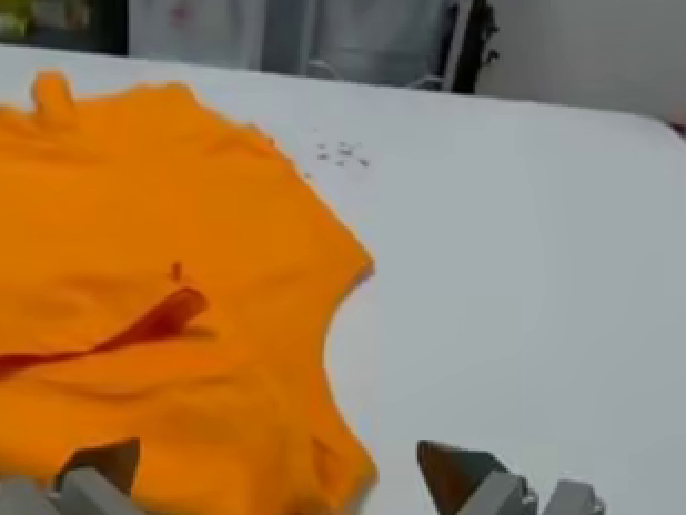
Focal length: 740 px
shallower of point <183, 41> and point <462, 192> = Point <462, 192>.
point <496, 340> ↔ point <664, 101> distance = 1917 mm.
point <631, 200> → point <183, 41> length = 1269 mm.
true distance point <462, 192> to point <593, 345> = 158 mm.
